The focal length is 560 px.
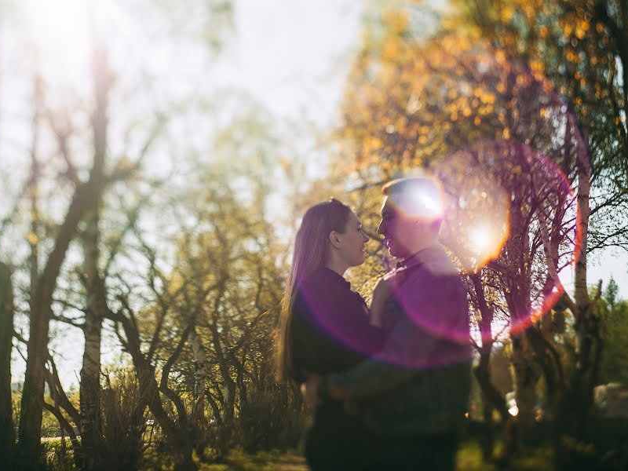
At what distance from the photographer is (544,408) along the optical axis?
6245 mm

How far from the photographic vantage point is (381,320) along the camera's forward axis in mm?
2575

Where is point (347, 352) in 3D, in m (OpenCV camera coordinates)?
(0.15, 0.53, 2.52)

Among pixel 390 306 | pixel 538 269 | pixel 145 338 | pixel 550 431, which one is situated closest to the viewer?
pixel 390 306

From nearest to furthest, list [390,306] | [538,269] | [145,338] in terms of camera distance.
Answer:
[390,306]
[145,338]
[538,269]

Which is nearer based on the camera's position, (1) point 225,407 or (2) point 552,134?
(2) point 552,134

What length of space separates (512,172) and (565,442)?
560 centimetres

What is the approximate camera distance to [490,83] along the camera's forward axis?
886 centimetres

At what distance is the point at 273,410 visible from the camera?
36.6ft

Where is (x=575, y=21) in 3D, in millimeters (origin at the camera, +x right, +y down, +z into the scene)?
(3416, -2791, 7259)

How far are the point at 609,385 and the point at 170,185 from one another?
44.0ft

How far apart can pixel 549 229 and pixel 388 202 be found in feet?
34.2

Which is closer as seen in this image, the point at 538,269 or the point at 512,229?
the point at 512,229

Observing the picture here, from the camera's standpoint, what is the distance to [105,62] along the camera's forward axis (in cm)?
1007

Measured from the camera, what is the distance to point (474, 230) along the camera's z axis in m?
12.0

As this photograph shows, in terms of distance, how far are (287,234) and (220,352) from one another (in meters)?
5.20

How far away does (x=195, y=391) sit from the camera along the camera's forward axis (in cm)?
1197

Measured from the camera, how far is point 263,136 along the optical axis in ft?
44.2

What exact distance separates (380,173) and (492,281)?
416 centimetres

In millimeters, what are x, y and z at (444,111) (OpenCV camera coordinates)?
(2319, -2208, 9896)

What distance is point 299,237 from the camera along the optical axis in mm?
3040

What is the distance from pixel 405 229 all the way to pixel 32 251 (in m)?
9.50

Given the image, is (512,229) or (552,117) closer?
(552,117)
